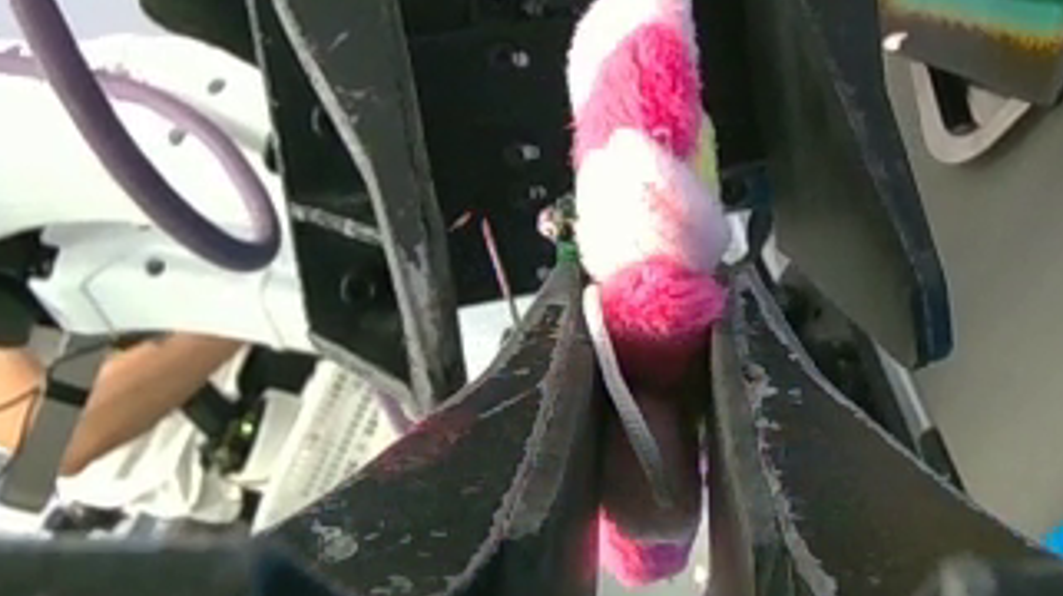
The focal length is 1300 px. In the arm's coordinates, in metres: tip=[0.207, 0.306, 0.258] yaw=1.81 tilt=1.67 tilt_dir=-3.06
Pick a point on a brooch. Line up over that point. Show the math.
Brooch: pixel (640, 220)
Spot straight below the gripper: below the picture
Gap right in the picture ≈ 0.021 m
Gap up in the picture ≈ -0.015 m (as if seen from straight overhead; perspective puts the point's pixel above the landing spot)
Picture right, in the arm's axes = (cos(yaw), sin(yaw)) = (cos(1.81), sin(1.81)) = (-0.237, 0.972)
Picture up, in the arm's axes = (-sin(yaw), cos(yaw)) = (-0.972, -0.237)
Move = gap right × picture right + gap up × picture up = 0.021 × (-0.237, 0.972) + (-0.015) × (-0.972, -0.237) = (0.010, 0.024) m
New position = tip + move = (0.207, 0.306) + (0.010, 0.024) = (0.217, 0.330) m
Length of the move = √(0.010² + 0.024²) = 0.026 m
Lined up to begin with (within 0.02 m)? 0.026 ≥ 0.02, so no
